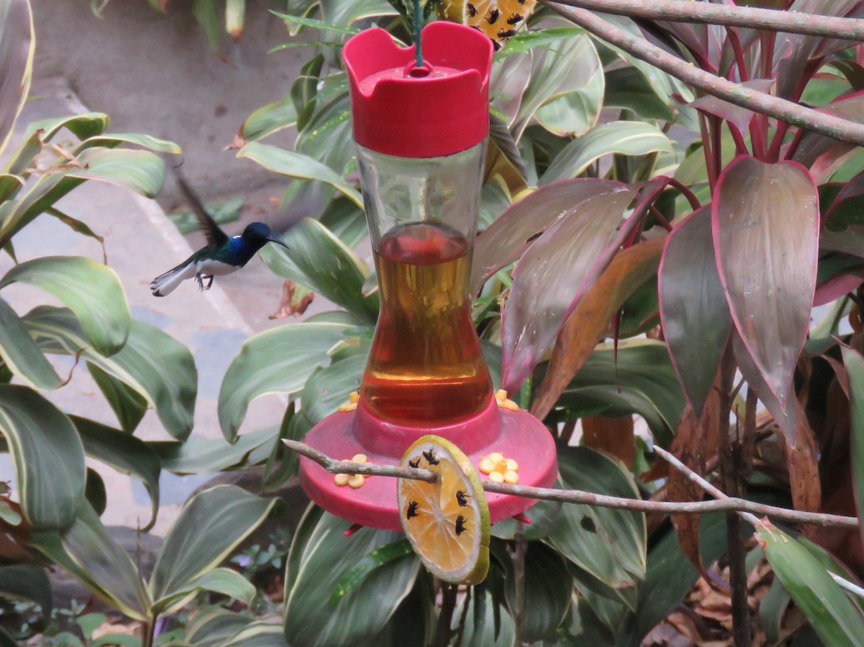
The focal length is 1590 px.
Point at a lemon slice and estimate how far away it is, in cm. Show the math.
Position in the image: (446, 512)
Endpoints: (425, 435), (465, 582)
Span in pixels = √((465 - 425)² + (582 - 435)²) = 152 px
Physical span ≈ 7.3 cm
Distance from the camera = focal length · physical span / span in pixels = 1590 · 7.3 / 152 = 76.4 cm
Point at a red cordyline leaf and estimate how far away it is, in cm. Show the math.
Position in the image: (767, 264)
Endpoints: (761, 162), (790, 432)
Span in pixels = √((790 - 761)² + (432 - 162)²) = 272 px
Physical span ≈ 15.5 cm
Distance from the camera = focal length · physical span / span in pixels = 1590 · 15.5 / 272 = 90.6 cm
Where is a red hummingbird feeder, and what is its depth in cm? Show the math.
Position in the image: (424, 277)
Endpoints: (400, 525), (424, 29)
Span in pixels = √((424 - 400)² + (525 - 29)²) = 497 px
Physical span ≈ 28.7 cm
Distance from the camera = focal length · physical span / span in pixels = 1590 · 28.7 / 497 = 91.8 cm
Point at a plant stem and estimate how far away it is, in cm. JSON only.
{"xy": [741, 629], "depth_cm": 117.7}
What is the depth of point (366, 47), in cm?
85.7
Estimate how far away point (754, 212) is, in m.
0.929
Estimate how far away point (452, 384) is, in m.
0.920
